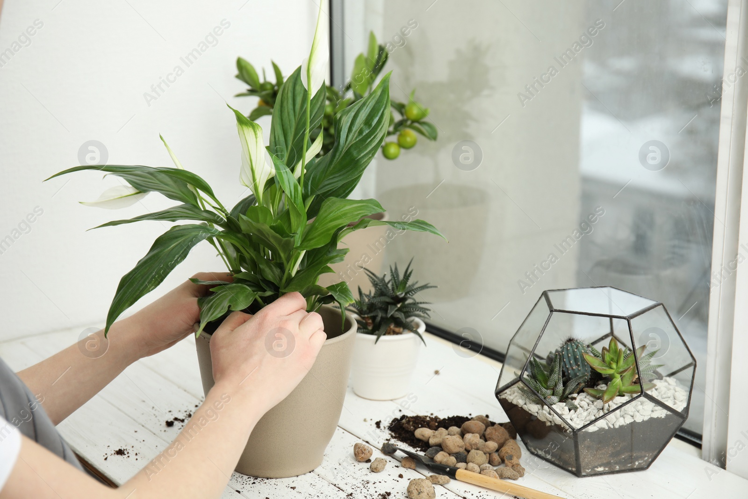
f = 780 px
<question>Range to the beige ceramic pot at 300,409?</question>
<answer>73.7 cm</answer>
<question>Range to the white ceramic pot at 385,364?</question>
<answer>92.3 cm</answer>
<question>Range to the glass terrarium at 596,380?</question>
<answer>79.9 cm</answer>
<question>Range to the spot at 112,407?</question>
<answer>91.3 cm</answer>
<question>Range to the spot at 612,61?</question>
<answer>95.2 cm</answer>
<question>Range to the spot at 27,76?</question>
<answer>107.1 cm</answer>
